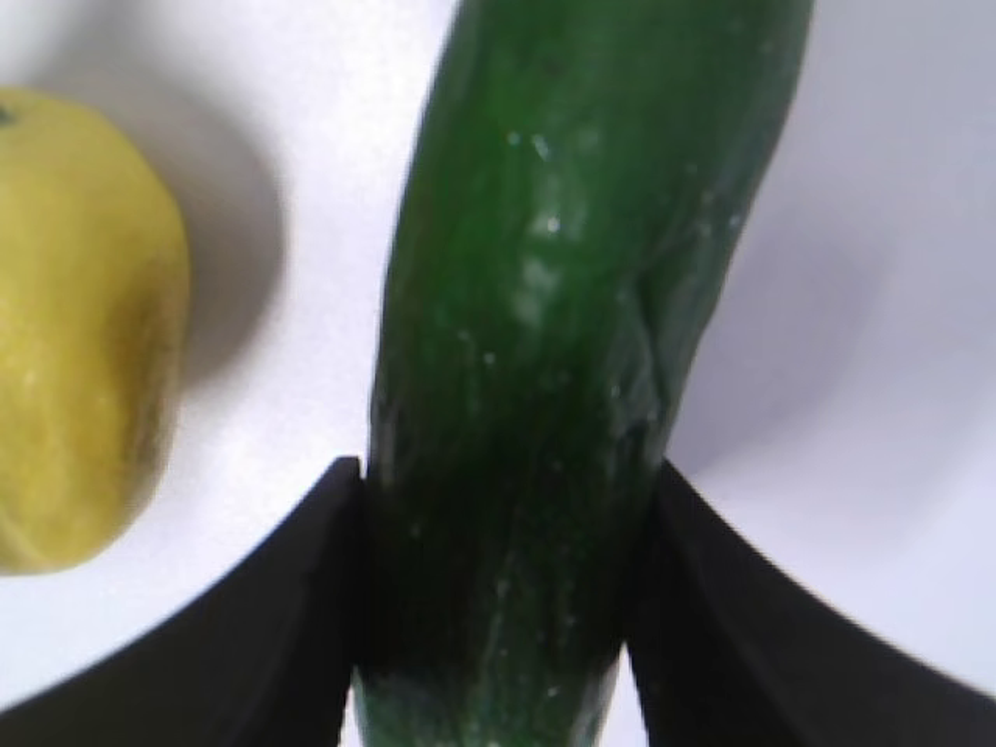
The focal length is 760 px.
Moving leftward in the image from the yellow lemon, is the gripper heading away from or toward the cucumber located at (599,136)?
away from

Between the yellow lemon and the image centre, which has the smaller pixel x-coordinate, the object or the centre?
the object

